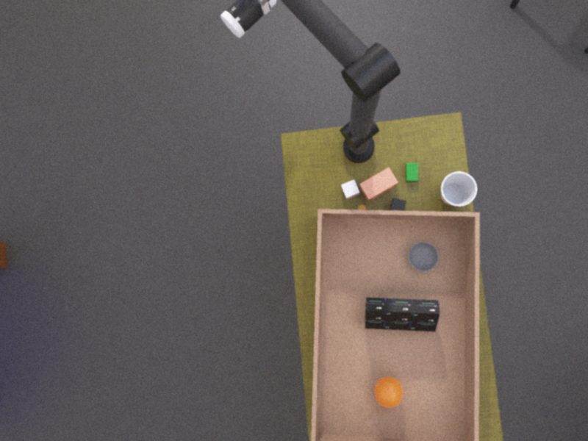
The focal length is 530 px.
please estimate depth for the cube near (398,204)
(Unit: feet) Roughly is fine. Maybe 5ft.
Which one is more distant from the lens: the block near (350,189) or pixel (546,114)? Looks like pixel (546,114).
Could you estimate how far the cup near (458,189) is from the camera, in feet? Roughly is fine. Maybe 5ft.
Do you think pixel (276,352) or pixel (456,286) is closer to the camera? That would be pixel (456,286).
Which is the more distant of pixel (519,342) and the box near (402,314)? I'd go with pixel (519,342).
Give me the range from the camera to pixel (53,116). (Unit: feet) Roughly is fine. I'd say 9ft.
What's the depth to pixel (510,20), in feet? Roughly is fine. 8ft from the camera.
